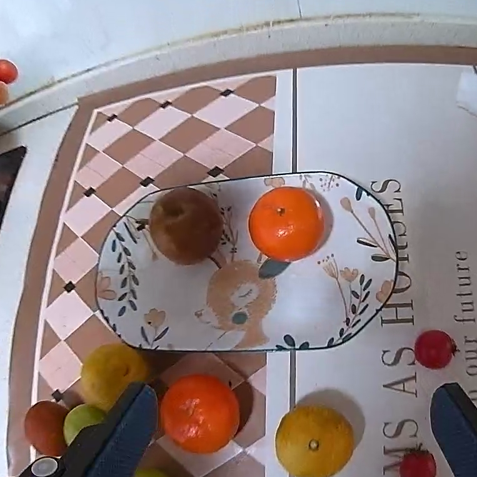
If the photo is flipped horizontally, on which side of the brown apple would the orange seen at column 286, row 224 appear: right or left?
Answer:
left
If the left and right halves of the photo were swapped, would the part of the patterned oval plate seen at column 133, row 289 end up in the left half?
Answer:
no
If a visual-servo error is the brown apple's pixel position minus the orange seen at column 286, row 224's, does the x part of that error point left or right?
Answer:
left
